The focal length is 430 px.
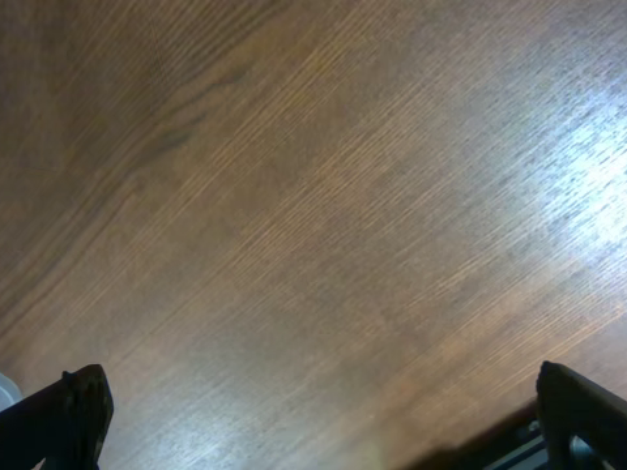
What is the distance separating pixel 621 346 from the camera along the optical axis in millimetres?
296

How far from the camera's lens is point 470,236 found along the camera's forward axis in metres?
0.269

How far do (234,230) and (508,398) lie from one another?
23.9 centimetres

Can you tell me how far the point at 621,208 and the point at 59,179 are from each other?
350mm

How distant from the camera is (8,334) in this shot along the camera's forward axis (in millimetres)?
313

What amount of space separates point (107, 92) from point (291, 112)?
108 mm

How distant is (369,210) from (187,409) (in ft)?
0.704

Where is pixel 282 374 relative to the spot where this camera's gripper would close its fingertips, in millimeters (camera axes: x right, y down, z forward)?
(-23, 69, 222)

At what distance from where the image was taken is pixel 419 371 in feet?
1.022

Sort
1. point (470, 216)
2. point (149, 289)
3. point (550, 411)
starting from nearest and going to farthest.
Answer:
point (550, 411) → point (470, 216) → point (149, 289)

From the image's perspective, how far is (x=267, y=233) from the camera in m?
0.274

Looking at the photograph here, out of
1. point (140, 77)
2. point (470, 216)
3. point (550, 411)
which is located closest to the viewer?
point (550, 411)

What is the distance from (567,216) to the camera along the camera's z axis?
261 mm

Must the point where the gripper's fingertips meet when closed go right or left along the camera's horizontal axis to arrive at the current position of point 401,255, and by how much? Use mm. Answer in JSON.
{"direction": "right", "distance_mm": 57}

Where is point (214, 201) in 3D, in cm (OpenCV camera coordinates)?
(-6.2, -2.1, 26.8)

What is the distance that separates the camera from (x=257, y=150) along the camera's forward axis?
25.4 cm

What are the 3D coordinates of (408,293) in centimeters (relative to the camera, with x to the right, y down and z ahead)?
(6.4, 3.9, 28.7)

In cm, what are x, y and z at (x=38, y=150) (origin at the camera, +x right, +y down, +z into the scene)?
(-17.0, -5.2, 26.0)

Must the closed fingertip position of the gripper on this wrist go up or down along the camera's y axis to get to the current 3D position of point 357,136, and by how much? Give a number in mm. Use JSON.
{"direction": "up", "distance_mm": 92}

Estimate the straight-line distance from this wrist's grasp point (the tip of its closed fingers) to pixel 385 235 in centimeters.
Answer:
18.6

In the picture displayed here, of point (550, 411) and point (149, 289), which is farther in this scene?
point (149, 289)

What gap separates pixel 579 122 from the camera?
24.0 cm

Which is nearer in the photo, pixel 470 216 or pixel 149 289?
pixel 470 216

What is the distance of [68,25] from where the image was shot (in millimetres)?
232

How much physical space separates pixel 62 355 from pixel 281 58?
0.270 m

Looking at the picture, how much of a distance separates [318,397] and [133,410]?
5.83 inches

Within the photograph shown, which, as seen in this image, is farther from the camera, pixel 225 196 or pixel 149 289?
pixel 149 289
